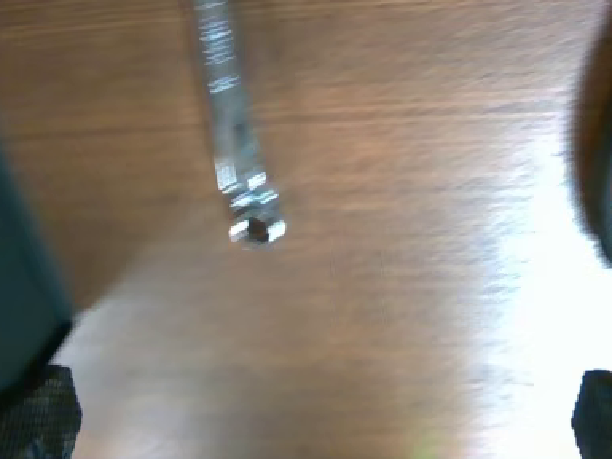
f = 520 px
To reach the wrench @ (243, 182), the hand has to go left.
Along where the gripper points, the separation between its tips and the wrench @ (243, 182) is 92 millimetres.
